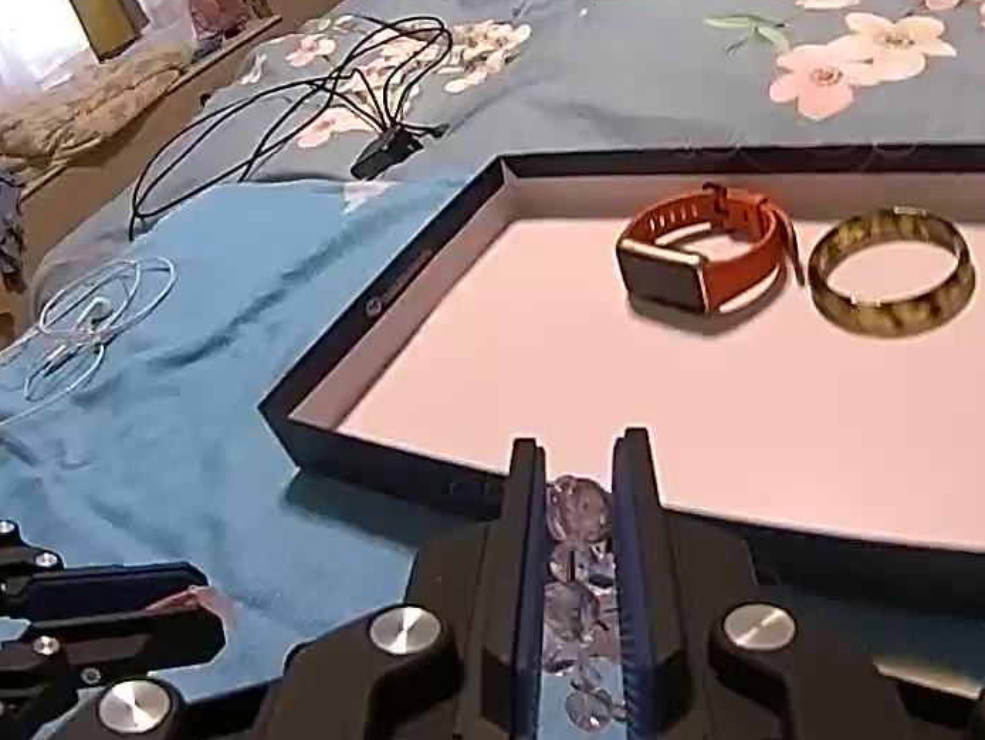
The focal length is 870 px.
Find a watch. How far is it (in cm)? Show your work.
Position in the image: (664, 276)
Edge pixels: (622, 280), (790, 220)
Apparent size = √((790 - 622)² + (280 - 220)²) = 178 px
Physical size ≈ 7.1 cm
Depth = focal length × physical size / apparent size = 870 × 7.1 / 178 = 34.7 cm
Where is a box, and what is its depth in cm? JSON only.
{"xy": [972, 462], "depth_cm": 23.3}
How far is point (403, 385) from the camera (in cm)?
35.6
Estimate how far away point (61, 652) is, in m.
0.17
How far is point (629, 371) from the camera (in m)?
0.32
